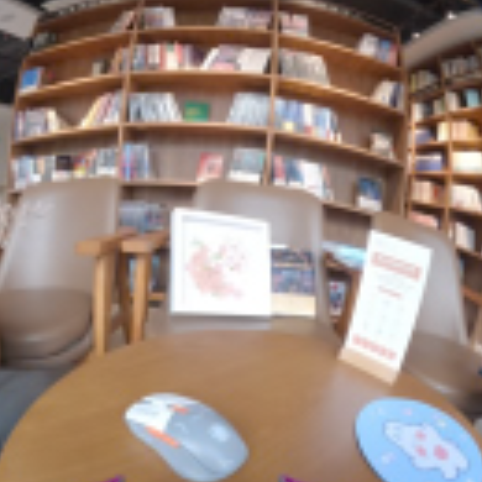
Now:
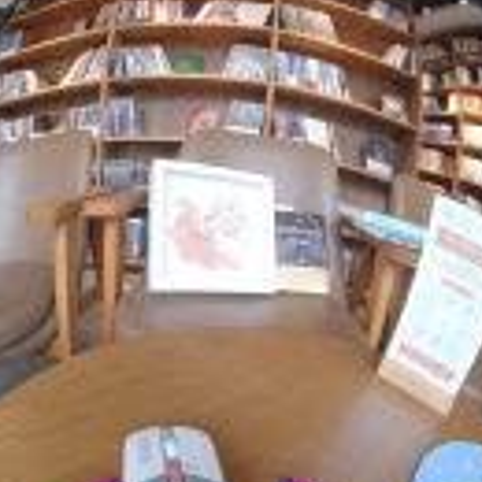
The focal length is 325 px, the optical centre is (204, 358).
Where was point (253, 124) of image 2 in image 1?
[255, 169]
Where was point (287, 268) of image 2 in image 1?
[281, 296]
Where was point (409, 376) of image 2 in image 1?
[363, 359]
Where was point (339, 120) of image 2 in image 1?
[332, 161]
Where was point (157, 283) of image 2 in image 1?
[177, 307]
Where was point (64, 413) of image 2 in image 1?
[130, 372]
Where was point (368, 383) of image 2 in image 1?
[334, 367]
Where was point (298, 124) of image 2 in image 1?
[295, 167]
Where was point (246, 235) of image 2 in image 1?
[247, 269]
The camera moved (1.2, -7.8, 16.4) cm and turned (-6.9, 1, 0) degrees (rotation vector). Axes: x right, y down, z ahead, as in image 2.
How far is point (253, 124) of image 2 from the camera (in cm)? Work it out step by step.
Same point in image 1: (255, 169)
Lens distortion: too large to triangulate
Depth by eye ≈ 130.1 cm
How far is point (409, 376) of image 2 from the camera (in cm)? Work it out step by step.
Same point in image 1: (363, 359)
Lens distortion: too large to triangulate
Depth by eye ≈ 31.8 cm
